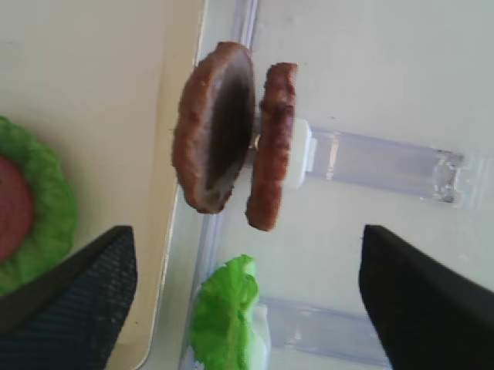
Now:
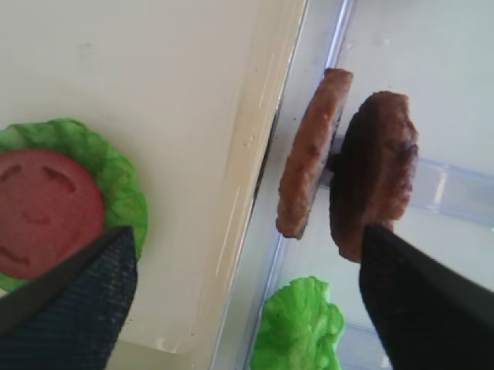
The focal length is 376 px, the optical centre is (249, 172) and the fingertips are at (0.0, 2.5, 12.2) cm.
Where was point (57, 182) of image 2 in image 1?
out of view
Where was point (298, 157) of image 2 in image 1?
[182, 125]
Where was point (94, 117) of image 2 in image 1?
[19, 113]
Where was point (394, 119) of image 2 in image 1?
[274, 84]
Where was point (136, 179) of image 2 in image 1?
[61, 169]
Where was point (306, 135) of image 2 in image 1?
[187, 103]
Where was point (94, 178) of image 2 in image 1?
[22, 171]
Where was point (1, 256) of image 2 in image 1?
out of view
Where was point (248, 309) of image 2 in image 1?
[189, 292]
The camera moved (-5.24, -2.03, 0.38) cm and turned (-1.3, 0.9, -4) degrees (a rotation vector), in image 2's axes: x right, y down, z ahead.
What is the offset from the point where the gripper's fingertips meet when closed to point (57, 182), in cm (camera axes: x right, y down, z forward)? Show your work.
Match in image 1: out of view, so can't triangulate
Depth by eye ≈ 22.9 cm
Right of the camera = (x − centre x) × depth / focal length = (57 − 249) × 22.9 / 376 = -11.7 cm
Down from the camera = (y − centre y) × depth / focal length = (182 − 172) × 22.9 / 376 = 0.6 cm
Offset = (right, down, depth) − fingertips = (-11.7, 0.6, 22.9) − (0.0, 2.5, 12.2) = (-11.7, -1.9, 10.7) cm
Is that point where the fingertips would close? no
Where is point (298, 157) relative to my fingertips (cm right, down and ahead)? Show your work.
Match in image 1: (182, 125)
Lens distortion: small
Corrected for the turn = (182, 125) rotated by (1.3, -0.9, 4) degrees = (179, 111)
Disparity in x = 179 − 298 = -119 px
Pixels from centre = 179 − 249 = -70 px
Depth = (focal length × move right − pixels from centre × move ahead) / disparity = (376 × (-5.24) − (-70) × 0.38) / (-119) = (-1970.24 − (-26.6)) / (-119) = -1943.64 / (-119) = 16.3 cm
Right of the camera = (x − centre x) × depth / focal length = (298 − 249) × 16.3 / 376 = 2.1 cm
Down from the camera = (y − centre y) × depth / focal length = (157 − 172) × 16.3 / 376 = -0.7 cm
Offset = (right, down, depth) − fingertips = (2.1, -0.7, 16.3) − (0.0, 2.5, 12.2) = (2.1, -3.2, 4.1) cm
Is that point where the fingertips would close? no
